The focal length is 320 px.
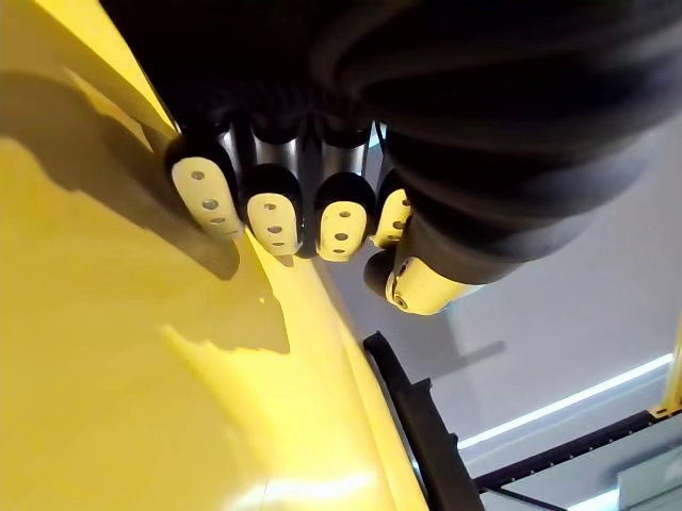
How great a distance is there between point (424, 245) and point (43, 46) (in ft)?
0.35

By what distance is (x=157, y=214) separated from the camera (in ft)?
0.31

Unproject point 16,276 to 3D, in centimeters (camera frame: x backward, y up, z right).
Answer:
(-5.0, -0.2, -5.1)

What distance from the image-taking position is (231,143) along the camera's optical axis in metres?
0.10

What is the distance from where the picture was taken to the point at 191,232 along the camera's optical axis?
4.09 inches

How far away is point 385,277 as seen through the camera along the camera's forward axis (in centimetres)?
11.6

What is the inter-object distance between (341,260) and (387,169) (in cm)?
4.7

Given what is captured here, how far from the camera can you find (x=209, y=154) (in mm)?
87

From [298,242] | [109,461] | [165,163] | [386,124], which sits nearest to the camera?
[109,461]

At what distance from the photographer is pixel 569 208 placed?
0.06m

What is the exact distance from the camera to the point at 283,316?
135 millimetres

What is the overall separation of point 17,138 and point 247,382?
0.07 m

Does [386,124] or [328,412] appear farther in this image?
[328,412]

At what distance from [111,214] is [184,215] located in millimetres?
20

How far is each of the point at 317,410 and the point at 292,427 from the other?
0.02 m

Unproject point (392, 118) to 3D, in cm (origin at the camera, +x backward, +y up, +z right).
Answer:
(-6.2, 2.8, 0.9)

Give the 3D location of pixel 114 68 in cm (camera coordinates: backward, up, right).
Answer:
(-10.1, 6.2, -7.3)

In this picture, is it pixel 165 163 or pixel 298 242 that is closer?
pixel 165 163

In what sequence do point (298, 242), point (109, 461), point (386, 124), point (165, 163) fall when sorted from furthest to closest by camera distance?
point (298, 242) → point (165, 163) → point (386, 124) → point (109, 461)

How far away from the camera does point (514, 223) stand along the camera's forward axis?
0.06m

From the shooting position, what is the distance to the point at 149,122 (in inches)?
4.08

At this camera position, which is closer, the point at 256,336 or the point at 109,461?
the point at 109,461

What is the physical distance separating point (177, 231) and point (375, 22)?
78 millimetres
